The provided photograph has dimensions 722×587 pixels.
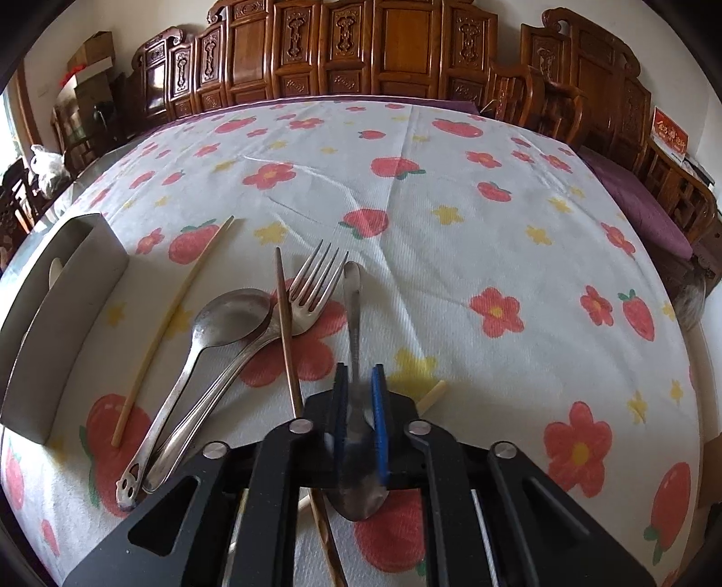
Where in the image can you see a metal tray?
[67, 280]

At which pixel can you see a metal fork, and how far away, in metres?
(312, 289), 0.158 metres

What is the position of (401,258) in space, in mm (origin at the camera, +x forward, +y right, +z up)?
(175, 27, 30)

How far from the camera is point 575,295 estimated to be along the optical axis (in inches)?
6.12

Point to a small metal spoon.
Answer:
[357,452]

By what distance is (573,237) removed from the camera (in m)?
0.193

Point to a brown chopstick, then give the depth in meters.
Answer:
(287, 334), 0.140 meters

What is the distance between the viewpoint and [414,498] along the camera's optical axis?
9.6cm

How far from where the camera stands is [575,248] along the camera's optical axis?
7.27 inches

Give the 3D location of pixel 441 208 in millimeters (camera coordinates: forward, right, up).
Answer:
(208, 66, 77)

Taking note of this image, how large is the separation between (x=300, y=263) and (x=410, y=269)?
7.0 cm

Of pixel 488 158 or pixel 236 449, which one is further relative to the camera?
pixel 488 158

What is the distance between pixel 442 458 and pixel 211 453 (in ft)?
0.208

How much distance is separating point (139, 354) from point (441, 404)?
0.182m

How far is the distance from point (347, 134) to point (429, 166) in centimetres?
12.9

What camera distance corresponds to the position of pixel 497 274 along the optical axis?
167mm

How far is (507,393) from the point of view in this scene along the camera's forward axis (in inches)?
4.79

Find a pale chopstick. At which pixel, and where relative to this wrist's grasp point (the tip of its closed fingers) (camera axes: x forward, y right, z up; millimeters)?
(167, 318), offset (22, -128, 28)

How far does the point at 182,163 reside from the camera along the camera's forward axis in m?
0.305

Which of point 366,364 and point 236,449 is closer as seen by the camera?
point 236,449

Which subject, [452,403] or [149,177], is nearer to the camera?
[452,403]

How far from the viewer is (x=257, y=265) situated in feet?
0.575
